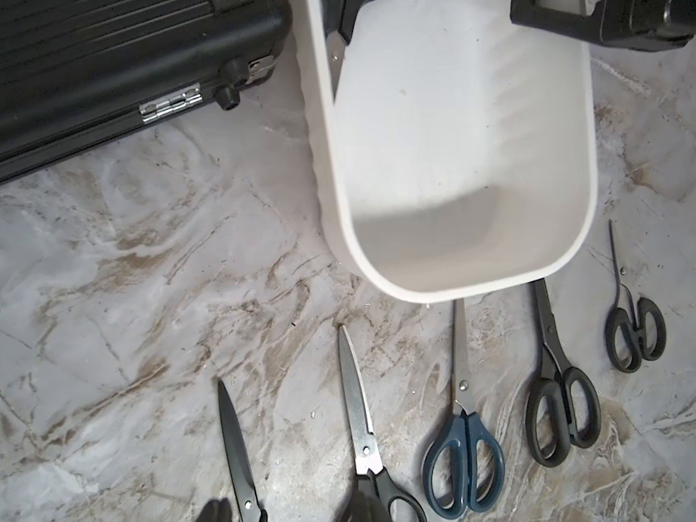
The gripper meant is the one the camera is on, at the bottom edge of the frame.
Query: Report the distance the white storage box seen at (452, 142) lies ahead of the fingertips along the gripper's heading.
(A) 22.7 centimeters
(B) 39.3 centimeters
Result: A
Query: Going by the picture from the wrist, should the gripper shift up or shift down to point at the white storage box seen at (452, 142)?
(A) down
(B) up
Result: B
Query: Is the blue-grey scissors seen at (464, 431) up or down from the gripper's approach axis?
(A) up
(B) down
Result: B
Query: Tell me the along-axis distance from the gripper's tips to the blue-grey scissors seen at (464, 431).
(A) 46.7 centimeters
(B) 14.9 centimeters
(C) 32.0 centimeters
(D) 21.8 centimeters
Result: B
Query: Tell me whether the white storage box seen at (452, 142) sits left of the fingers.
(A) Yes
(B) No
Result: B
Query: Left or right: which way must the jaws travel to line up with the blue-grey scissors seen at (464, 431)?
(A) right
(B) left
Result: A
